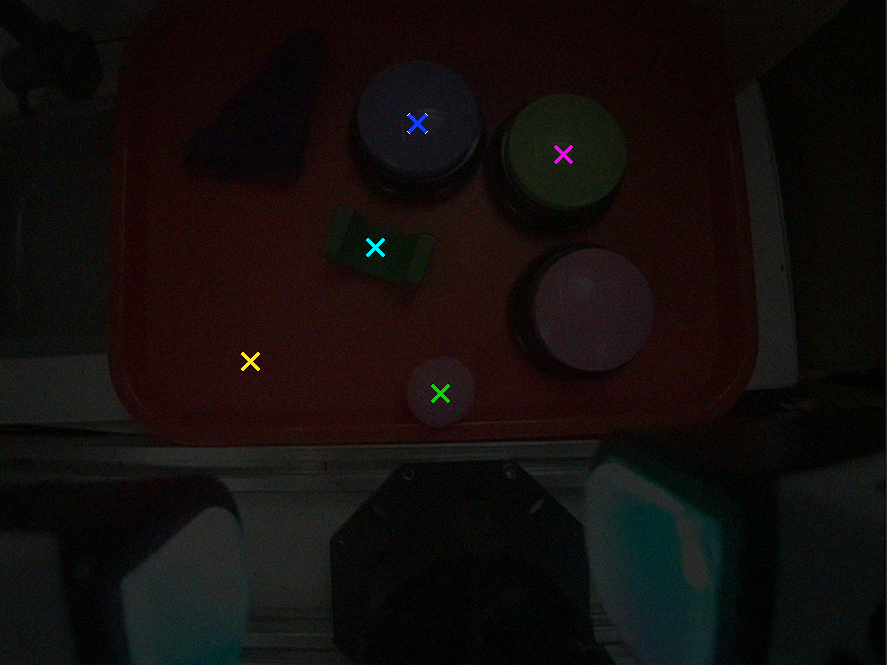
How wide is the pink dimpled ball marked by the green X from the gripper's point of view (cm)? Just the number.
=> 4.3
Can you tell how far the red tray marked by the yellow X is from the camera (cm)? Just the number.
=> 30.0
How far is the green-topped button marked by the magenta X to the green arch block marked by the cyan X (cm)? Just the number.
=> 13.0
